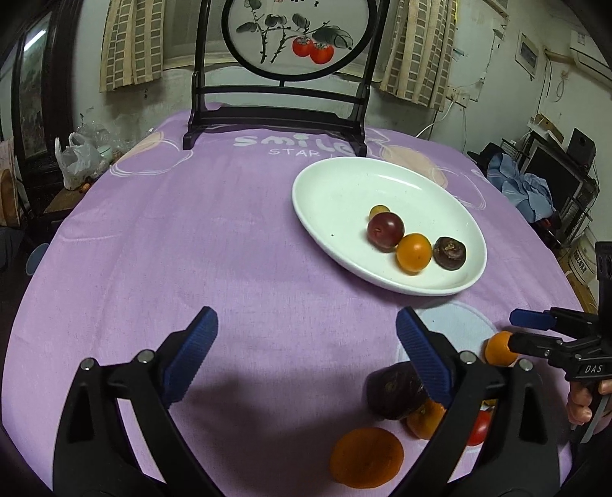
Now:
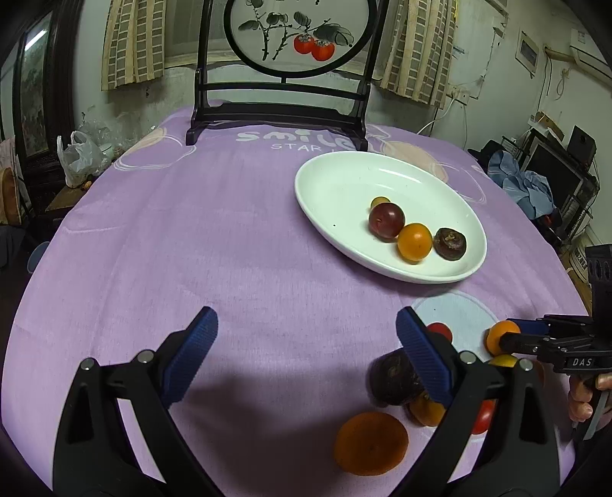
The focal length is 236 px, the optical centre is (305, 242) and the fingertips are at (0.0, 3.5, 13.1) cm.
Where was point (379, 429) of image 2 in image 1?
[375, 445]
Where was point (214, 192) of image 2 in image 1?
[210, 199]
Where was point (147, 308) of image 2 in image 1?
[144, 320]
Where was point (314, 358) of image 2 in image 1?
[311, 372]
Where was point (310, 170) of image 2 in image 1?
[308, 177]
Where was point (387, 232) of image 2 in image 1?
[386, 242]
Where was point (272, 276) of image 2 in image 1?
[269, 288]
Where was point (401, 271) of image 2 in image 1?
[400, 284]
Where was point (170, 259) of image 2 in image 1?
[166, 270]
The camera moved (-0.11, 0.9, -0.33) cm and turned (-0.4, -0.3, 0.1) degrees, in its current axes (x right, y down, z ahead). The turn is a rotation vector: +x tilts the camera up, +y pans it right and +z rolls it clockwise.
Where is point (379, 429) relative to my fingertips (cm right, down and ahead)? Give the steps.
In image 1: (375, 445)
Lens distortion: too large to triangulate
Depth ≈ 9.5 cm
Right of the camera ≈ 4.1 cm
Down from the camera ≈ 10.4 cm
From the fingertips = (right, down, depth) - fingertips = (4.1, 10.4, 9.5) - (0.0, 3.5, 13.1) = (4.1, 6.9, -3.6) cm
If I closed now, would that point be between the fingertips? no
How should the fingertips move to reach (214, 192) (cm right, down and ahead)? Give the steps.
In image 1: (210, 199)
Lens distortion: small
With the camera's turn undone = (210, 199) rotated by (0.4, 0.3, -0.1) degrees = (211, 198)
Shift in y = 198 - 192 = 6 px, too small to triangulate
Depth ≈ 26.7 cm
Right of the camera ≈ -11.2 cm
Down from the camera ≈ -6.2 cm
From the fingertips = (right, down, depth) - fingertips = (-11.2, -6.2, 26.7) - (0.0, 3.5, 13.1) = (-11.2, -9.7, 13.6) cm
If I closed now, would that point be between the fingertips? no
